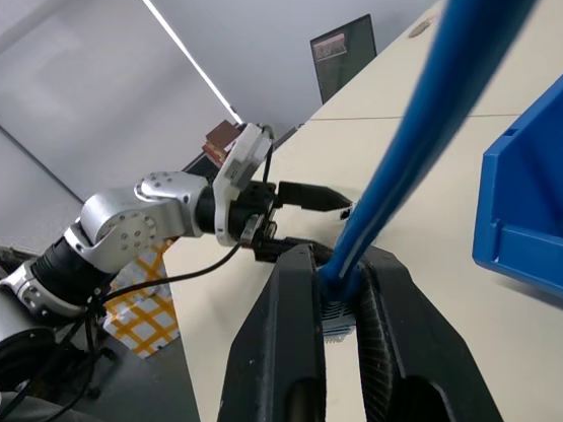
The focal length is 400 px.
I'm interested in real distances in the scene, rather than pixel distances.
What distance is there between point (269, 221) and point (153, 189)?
0.107 m

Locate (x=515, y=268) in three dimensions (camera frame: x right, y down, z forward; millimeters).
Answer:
(118, 29, 197)

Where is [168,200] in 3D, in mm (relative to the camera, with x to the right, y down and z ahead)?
(-99, -9, 356)

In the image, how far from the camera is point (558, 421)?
0.166m

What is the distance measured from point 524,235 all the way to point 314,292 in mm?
163

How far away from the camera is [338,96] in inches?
27.48

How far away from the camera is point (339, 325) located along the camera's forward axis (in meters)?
0.089

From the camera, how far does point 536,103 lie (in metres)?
0.217

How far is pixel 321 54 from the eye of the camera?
3.425ft

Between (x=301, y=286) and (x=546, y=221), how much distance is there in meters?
0.210

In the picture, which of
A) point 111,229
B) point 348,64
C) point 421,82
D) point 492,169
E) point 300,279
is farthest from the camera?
point 348,64

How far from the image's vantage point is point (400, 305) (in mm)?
68

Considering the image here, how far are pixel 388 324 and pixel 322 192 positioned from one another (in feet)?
0.994

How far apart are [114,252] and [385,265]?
310mm

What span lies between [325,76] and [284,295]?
1.070 meters

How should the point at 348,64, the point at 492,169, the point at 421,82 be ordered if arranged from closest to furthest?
the point at 421,82 → the point at 492,169 → the point at 348,64

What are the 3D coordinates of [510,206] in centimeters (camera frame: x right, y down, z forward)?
(12.3, -0.2, 21.1)

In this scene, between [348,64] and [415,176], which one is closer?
[415,176]

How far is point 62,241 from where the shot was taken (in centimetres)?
35.1

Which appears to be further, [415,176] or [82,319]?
[82,319]

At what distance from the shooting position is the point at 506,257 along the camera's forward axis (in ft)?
0.661

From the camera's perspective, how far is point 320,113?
694mm

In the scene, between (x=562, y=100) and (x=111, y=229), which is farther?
(x=111, y=229)
